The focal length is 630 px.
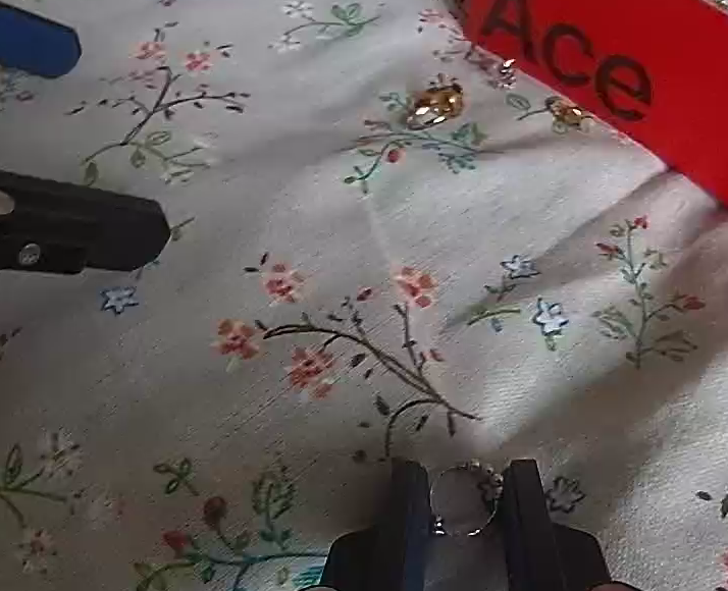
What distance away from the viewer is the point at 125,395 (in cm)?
12.4

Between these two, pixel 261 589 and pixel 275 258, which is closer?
pixel 261 589

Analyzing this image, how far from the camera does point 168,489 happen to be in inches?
4.42

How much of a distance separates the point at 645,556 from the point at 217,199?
0.129 meters

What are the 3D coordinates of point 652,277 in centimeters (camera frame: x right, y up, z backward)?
(7.7, 0.5, -15.7)

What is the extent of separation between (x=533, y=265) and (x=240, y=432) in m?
0.085

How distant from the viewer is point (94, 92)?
0.184 m

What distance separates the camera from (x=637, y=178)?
0.180 metres

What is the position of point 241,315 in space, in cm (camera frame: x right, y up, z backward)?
(-2.8, -0.4, -13.9)

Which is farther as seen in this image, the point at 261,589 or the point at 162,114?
the point at 162,114

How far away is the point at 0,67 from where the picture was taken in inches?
7.53

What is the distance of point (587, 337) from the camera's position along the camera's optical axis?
0.474ft

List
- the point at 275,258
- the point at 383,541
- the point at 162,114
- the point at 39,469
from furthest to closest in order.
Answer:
the point at 162,114 → the point at 275,258 → the point at 39,469 → the point at 383,541

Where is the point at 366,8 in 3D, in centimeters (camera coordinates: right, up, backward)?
(-0.2, 10.9, -22.1)

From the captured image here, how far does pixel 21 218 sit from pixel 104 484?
5.3 cm

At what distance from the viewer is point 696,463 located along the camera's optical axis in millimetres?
116

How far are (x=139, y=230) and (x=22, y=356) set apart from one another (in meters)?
0.040

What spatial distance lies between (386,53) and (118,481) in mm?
164

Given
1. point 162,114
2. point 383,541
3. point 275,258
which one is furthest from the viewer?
point 162,114

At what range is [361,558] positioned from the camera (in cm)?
8.6

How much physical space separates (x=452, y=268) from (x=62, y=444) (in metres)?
0.100

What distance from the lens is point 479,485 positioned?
119mm

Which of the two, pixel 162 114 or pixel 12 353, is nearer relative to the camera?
pixel 12 353
